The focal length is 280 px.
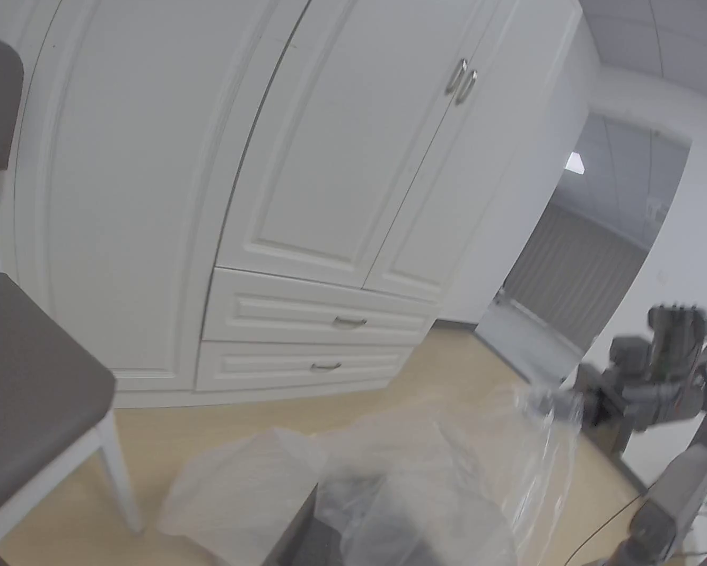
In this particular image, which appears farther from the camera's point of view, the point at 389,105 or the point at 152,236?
the point at 389,105

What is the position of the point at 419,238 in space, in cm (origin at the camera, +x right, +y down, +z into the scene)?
(19.0, -13.3, 79.6)

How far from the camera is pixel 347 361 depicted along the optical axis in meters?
0.906

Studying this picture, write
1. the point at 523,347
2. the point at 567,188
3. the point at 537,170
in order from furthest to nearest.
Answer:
the point at 567,188, the point at 523,347, the point at 537,170

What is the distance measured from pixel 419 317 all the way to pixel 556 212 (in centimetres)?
658.0

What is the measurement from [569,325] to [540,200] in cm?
454.3

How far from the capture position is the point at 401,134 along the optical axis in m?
0.604

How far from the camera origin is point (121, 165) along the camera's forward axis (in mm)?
361

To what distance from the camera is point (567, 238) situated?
5.278 meters

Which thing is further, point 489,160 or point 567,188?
point 567,188

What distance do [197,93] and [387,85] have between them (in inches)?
14.60

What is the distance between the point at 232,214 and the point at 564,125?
8.649 feet

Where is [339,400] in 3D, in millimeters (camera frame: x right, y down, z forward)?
(-54, 437, 969)

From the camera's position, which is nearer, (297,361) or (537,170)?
(297,361)

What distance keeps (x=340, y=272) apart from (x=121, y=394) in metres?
0.659

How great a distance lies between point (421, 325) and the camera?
100.4 centimetres

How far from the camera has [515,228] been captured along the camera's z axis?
6.978 feet

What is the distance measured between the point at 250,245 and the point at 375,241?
1.043 ft

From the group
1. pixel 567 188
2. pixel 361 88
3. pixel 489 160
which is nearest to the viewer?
pixel 361 88

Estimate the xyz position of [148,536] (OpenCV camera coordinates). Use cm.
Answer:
(-41.7, 48.3, 31.6)

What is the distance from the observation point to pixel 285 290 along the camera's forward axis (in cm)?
64.0

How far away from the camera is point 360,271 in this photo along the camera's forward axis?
0.744 meters

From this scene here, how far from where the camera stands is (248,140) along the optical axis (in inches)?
18.11
